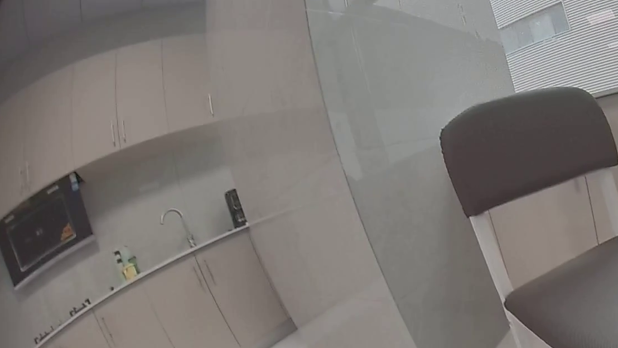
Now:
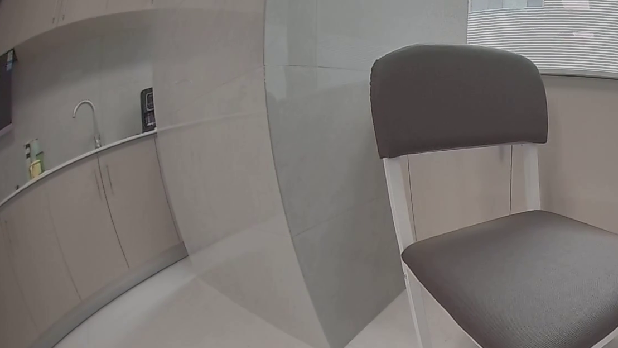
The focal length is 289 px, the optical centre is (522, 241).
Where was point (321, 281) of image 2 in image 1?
[428, 337]
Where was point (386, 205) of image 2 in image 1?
[477, 256]
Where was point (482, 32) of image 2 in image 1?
[524, 70]
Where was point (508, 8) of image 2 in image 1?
[539, 40]
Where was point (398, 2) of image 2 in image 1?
[441, 67]
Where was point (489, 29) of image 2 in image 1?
[529, 66]
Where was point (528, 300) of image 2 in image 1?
out of view
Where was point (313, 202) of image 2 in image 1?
[409, 267]
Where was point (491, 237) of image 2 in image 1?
[588, 270]
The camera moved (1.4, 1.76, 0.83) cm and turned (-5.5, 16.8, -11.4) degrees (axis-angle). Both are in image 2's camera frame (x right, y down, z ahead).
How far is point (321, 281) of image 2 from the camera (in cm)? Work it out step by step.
Match in image 1: (428, 337)
Lens distortion: too large to triangulate
Depth by eye ≈ 70.2 cm
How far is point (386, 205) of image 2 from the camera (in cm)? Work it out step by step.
Match in image 1: (477, 256)
Lens distortion: too large to triangulate
Depth by eye ≈ 94.5 cm
